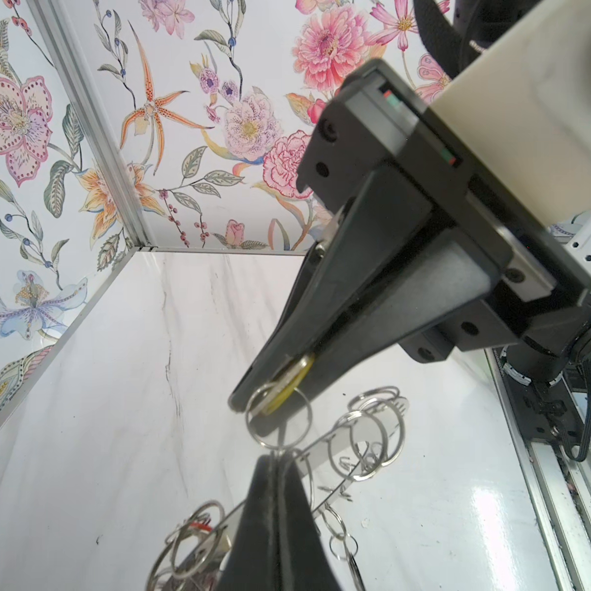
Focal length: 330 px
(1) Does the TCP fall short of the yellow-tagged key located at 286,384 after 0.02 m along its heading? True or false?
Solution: false
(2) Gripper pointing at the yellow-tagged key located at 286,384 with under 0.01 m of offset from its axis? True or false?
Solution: false
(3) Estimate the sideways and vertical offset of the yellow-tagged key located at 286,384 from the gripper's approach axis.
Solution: 0.004 m right, then 0.025 m up
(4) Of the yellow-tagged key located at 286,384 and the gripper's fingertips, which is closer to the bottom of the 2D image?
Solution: the gripper's fingertips
